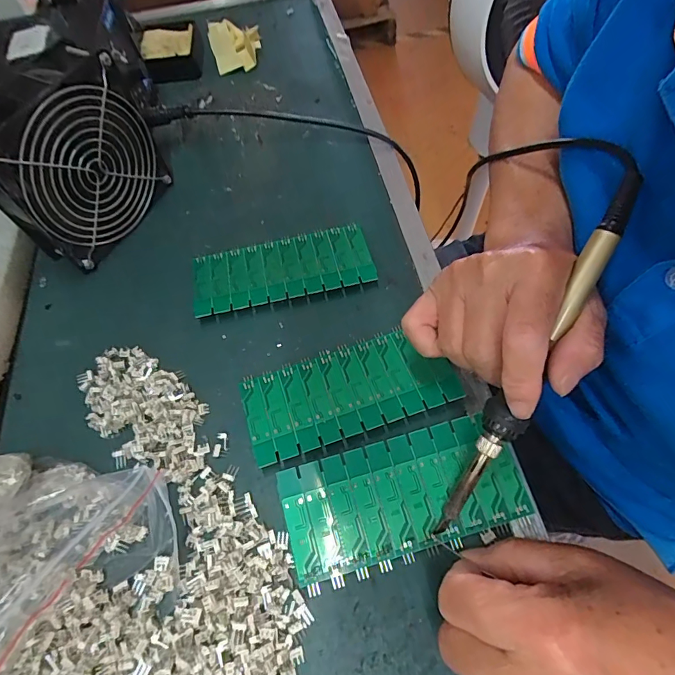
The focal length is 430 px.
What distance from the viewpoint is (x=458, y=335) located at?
232 millimetres

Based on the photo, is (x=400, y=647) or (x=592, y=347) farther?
(x=400, y=647)

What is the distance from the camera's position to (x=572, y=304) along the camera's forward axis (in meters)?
0.217

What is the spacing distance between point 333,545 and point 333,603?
0.097 ft

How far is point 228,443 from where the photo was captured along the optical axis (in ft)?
0.916

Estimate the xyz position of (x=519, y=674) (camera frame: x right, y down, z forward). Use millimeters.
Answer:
(68, 126, 160)

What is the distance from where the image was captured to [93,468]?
276mm

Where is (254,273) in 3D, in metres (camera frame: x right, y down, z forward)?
(-0.064, -0.050, 0.334)

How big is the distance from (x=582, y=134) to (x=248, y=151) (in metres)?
0.286

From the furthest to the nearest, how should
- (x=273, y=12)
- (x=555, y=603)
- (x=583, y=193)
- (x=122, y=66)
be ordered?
1. (x=273, y=12)
2. (x=122, y=66)
3. (x=583, y=193)
4. (x=555, y=603)

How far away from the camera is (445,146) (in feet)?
4.972

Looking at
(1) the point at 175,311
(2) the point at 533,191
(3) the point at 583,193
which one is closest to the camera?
(3) the point at 583,193

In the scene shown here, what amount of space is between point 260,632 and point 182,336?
0.196 meters

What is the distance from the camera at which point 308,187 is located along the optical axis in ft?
1.291

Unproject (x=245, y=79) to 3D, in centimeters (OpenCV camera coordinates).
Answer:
(-10.0, -28.0, 46.6)

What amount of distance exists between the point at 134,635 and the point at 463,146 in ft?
5.363

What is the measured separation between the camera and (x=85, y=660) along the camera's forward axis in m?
0.220

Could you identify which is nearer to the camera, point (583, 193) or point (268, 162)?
point (583, 193)

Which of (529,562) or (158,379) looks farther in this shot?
(158,379)

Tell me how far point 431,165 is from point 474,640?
1.543 m

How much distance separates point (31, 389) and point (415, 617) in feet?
0.965

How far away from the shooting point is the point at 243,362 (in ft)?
1.021

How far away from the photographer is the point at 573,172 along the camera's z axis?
269 millimetres
